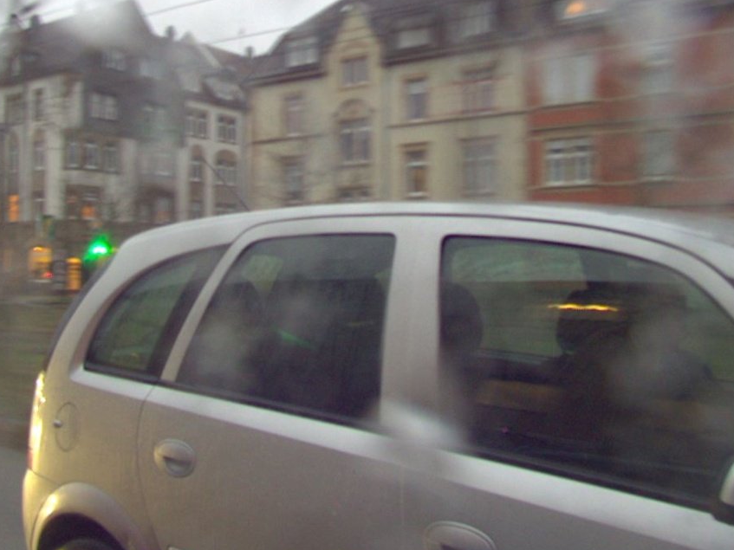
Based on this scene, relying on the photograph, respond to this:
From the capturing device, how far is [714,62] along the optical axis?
35.5 metres

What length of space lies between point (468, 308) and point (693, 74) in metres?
37.0

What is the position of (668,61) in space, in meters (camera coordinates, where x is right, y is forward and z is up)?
(12.14, 36.49, 8.47)

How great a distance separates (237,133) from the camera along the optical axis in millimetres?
71139

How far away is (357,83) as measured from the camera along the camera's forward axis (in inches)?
1745

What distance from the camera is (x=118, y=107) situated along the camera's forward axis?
6017 centimetres

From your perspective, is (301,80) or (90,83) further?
(90,83)

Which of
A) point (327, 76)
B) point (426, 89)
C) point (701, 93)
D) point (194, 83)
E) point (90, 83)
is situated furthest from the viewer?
point (194, 83)

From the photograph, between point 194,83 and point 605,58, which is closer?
point 605,58

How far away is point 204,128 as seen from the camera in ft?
223

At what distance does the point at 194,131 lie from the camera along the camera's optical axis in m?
66.9

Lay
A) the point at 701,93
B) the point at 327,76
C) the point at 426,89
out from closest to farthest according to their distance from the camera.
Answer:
the point at 701,93 < the point at 426,89 < the point at 327,76

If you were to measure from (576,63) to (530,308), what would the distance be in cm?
3848

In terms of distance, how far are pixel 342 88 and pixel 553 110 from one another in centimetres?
1134

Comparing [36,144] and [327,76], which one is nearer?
[327,76]

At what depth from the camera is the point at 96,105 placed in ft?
192

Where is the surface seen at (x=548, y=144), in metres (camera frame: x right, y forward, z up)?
(7.82, 38.91, 5.61)

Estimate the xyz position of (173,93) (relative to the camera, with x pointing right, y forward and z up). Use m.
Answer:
(-14.87, 64.67, 13.53)

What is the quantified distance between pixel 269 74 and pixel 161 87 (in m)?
19.5

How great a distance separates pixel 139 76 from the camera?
203 ft

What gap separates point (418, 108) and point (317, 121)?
5.62 m

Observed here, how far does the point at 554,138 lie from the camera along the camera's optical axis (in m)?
38.7

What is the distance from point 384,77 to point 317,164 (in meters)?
5.74
